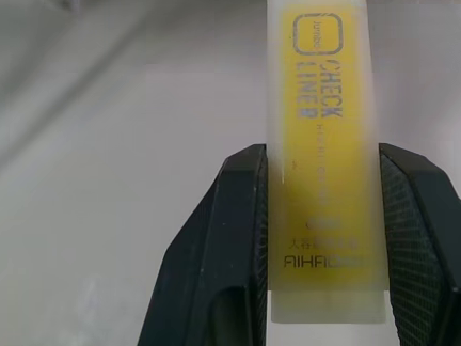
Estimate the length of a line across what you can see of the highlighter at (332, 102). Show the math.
Real size ≈ 2.2 cm
Endpoints: (270, 103), (372, 102)
Size in the image = sqrt((372 - 270)^2 + (103 - 102)^2) = 102 px
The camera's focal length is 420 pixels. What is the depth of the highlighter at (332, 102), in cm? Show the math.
Distance from the camera = focal length * real size / size in the image = 420 * 2.2 / 102 = 9.1 cm
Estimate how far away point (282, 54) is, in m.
0.10
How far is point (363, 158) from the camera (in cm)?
8.8
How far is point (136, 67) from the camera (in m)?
0.19
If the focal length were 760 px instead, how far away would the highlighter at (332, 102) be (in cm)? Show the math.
Distance from the camera = focal length * real size / size in the image = 760 * 2.2 / 102 = 16.4 cm
